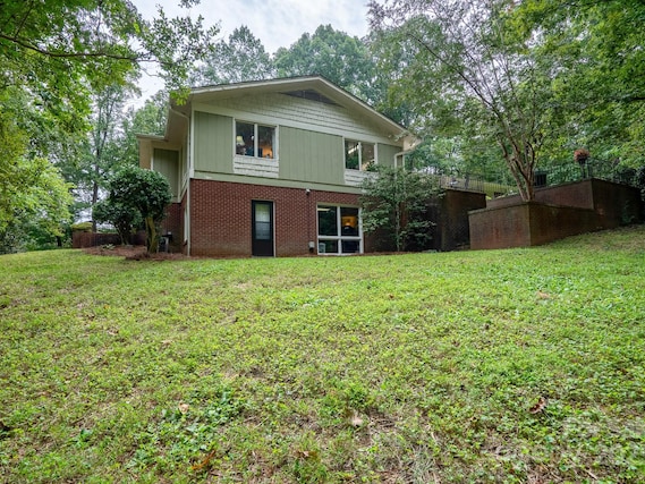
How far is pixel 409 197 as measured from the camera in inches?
461

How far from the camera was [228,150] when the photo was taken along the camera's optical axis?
10771mm

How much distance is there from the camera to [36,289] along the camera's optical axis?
5839mm

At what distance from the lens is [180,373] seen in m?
2.87

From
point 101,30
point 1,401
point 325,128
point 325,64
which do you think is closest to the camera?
point 1,401

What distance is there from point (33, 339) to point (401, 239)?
10340mm

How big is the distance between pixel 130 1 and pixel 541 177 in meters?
12.7

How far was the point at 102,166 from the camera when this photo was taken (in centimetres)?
2386

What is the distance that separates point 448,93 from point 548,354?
29.8 ft

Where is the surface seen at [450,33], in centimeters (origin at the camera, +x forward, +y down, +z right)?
(925, -544, 333)

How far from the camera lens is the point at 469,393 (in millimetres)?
2416

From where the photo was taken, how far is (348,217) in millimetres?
12554

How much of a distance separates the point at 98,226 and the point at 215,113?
15.0m

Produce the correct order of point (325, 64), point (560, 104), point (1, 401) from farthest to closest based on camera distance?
point (325, 64) → point (560, 104) → point (1, 401)

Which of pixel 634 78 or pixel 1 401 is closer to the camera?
pixel 1 401

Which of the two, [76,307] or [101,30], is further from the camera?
[101,30]

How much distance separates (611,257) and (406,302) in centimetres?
463

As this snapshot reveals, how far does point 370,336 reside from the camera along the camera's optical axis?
3423 millimetres

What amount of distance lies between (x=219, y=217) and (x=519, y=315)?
8.55 meters

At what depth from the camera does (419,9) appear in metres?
9.12

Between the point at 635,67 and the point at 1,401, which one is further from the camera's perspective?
the point at 635,67

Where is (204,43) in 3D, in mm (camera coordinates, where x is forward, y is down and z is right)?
(6558, -3705, -2205)

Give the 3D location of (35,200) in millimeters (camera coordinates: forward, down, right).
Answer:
(14727, -1771, -12122)
